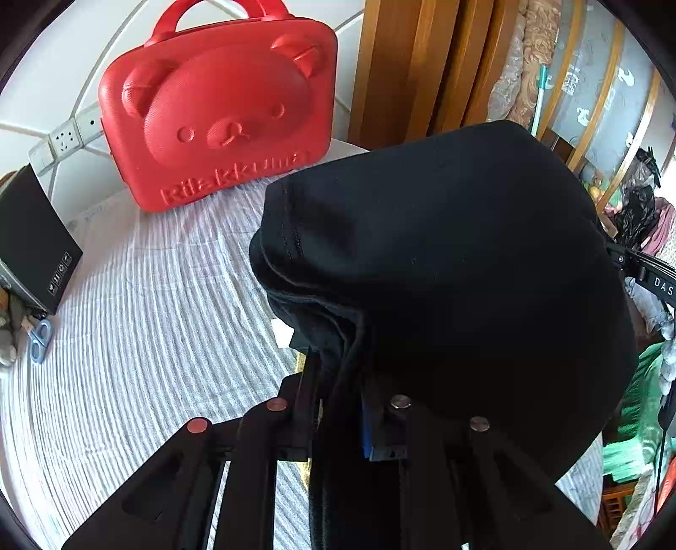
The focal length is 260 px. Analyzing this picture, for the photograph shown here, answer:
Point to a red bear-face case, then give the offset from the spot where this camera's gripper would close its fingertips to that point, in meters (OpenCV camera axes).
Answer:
(219, 106), offset (-0.110, -0.205, 0.055)

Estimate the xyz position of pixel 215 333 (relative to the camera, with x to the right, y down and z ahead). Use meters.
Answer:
(-0.107, 0.042, 0.212)

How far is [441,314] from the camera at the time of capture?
13.7 cm

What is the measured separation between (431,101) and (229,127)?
0.507 meters

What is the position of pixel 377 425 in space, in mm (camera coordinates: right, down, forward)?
(13, 42, 69)

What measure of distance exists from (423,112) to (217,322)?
24.24 inches

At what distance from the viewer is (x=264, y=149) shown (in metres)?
0.258

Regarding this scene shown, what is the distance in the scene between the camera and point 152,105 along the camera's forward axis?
150 millimetres

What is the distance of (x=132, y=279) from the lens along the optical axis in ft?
0.761

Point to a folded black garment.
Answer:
(443, 271)

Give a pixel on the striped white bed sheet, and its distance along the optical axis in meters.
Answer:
[139, 322], 0.207 meters

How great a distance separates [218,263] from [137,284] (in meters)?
0.104

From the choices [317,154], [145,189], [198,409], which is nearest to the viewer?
[198,409]

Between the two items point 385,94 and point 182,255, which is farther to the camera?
point 385,94

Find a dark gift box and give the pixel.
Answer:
(33, 250)

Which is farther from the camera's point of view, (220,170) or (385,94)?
(385,94)

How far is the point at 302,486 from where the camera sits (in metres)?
0.150

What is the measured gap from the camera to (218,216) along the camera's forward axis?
0.289 metres

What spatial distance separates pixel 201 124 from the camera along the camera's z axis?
0.192 metres

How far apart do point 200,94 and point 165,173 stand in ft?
0.319

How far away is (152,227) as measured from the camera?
0.900ft
